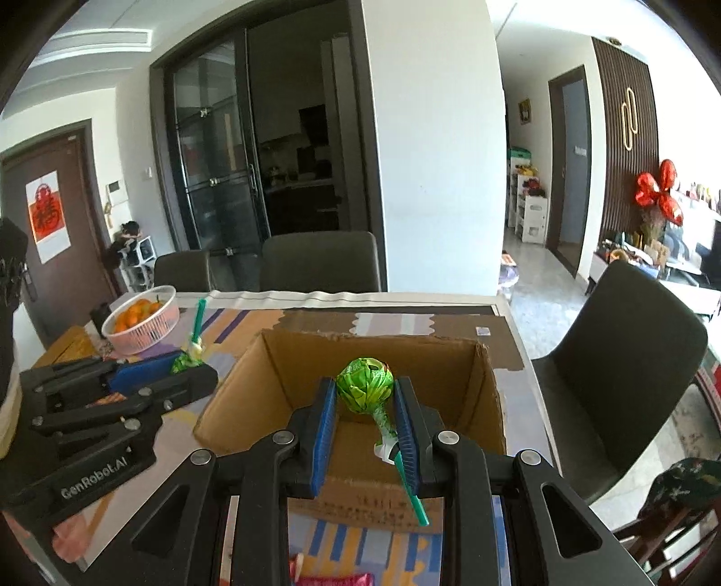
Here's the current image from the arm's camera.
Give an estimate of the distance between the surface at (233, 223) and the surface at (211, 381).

around 183.0 cm

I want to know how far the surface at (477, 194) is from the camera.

around 115.1 cm

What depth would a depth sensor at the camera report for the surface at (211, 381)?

around 13.5 cm

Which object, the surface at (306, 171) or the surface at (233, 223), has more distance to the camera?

the surface at (306, 171)

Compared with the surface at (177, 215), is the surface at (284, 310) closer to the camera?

yes

